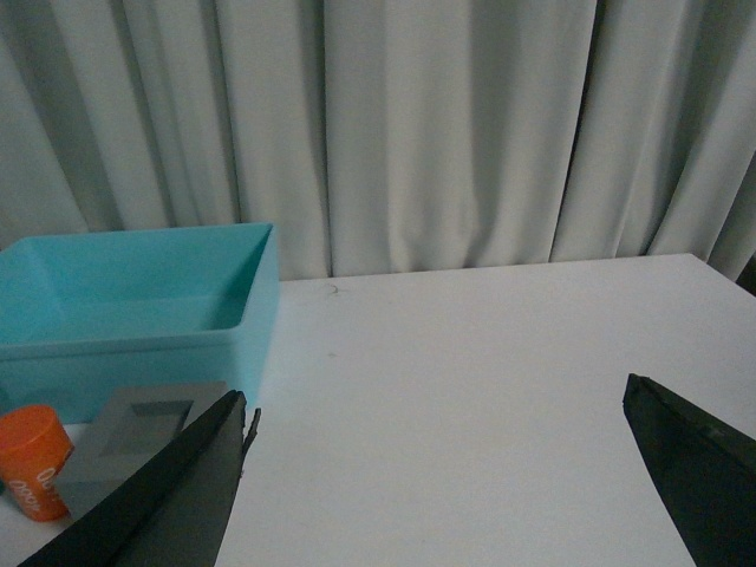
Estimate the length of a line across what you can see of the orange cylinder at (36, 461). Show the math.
Actual size ≈ 9.2 cm
Edges: (36, 405), (36, 520)
Size in pixels = 520 - 405 = 115 px
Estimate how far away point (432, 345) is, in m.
0.542
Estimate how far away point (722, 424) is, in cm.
8.1
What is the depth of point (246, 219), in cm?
61.6
